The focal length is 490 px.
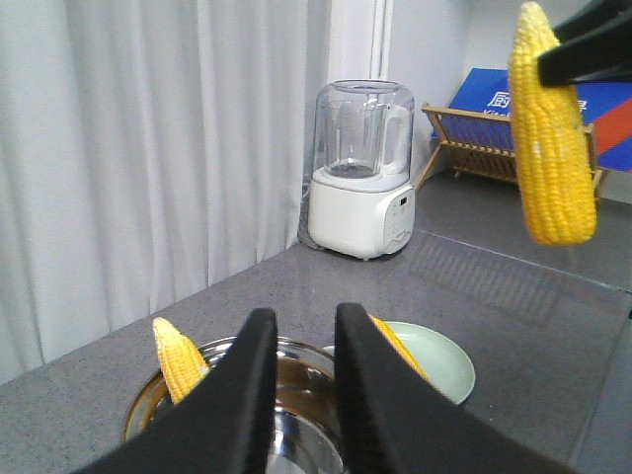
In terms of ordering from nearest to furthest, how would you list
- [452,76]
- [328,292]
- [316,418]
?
[316,418]
[328,292]
[452,76]

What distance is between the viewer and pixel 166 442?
6.6 cm

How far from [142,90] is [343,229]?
19.49 inches

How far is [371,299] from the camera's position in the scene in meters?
0.92

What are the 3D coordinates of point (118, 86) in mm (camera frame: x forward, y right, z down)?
(718, -269, -188)

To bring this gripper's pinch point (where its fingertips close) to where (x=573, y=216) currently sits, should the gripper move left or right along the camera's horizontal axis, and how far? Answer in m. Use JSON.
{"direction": "right", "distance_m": 0.172}

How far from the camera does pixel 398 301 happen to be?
918mm

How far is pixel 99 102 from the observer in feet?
2.30

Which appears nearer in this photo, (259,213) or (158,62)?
(158,62)

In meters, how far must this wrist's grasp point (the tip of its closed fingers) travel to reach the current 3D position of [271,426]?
0.02

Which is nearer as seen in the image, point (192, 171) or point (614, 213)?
point (192, 171)

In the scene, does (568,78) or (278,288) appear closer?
(568,78)

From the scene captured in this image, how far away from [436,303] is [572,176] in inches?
25.17

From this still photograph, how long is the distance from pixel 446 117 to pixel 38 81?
3.429ft

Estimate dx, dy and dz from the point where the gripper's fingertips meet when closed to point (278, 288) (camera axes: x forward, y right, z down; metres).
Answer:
(0.833, -0.048, 0.113)

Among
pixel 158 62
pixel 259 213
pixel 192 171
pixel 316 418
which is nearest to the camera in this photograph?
pixel 316 418

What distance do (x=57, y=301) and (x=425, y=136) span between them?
114.1 centimetres

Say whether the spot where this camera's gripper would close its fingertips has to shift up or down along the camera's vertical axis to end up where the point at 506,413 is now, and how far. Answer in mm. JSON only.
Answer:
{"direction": "down", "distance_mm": 238}

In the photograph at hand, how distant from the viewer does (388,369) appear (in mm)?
86

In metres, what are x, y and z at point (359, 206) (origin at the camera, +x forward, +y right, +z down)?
(1.002, 0.116, -0.018)

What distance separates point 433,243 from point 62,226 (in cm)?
79.5

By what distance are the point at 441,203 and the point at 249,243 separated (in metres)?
0.63

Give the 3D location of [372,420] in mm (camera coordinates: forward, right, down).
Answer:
(73, 10, 30)

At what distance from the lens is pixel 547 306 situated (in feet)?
3.01

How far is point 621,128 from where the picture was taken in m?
1.27

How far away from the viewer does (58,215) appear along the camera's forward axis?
2.251ft

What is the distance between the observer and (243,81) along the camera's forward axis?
0.89 m
